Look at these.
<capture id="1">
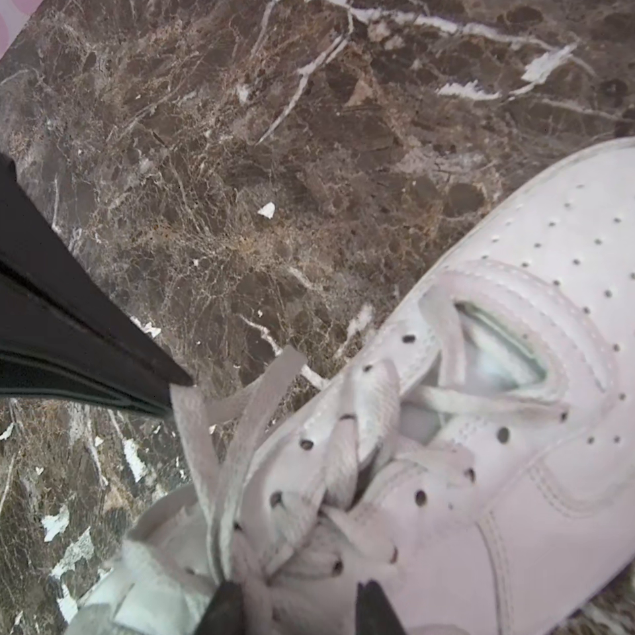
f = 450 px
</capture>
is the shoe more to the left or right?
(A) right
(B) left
A

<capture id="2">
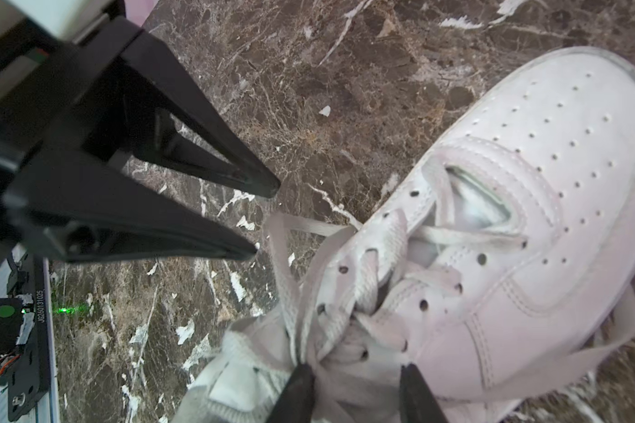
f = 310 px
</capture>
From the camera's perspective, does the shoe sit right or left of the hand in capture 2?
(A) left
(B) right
B

